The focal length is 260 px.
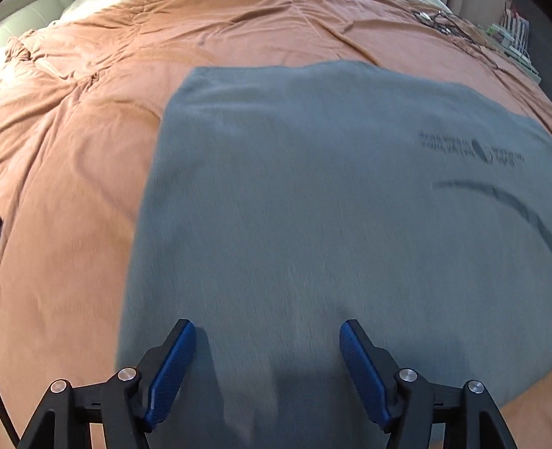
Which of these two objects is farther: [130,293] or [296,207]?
[296,207]

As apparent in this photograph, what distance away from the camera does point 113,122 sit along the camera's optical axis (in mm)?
227

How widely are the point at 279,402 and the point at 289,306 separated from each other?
0.046 m

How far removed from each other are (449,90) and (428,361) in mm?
298

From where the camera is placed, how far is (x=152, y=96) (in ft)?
0.809

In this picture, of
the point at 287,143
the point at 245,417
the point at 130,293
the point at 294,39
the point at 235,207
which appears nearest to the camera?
the point at 245,417

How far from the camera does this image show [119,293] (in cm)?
12.8

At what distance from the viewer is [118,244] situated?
0.144m

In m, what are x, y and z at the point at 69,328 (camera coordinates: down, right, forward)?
(0.064, -0.136, 0.116)

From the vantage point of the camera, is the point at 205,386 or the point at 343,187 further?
the point at 343,187

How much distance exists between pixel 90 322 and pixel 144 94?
0.263 meters

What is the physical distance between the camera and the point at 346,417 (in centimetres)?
8.8

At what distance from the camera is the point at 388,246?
0.429 feet

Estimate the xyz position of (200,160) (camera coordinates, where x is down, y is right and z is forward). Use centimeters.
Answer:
(-4.2, -4.8, 15.6)

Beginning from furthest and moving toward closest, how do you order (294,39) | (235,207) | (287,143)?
(294,39) > (287,143) > (235,207)

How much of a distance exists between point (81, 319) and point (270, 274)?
4.97 inches

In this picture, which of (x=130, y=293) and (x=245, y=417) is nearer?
(x=245, y=417)

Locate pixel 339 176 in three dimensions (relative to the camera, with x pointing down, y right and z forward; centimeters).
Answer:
(-3.0, 3.9, 15.2)

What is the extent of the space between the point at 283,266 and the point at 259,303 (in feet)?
0.072

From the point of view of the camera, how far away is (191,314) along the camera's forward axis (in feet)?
0.366

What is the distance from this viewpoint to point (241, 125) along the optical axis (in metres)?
0.174

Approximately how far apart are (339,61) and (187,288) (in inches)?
11.24

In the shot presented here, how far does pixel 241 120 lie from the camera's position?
177mm
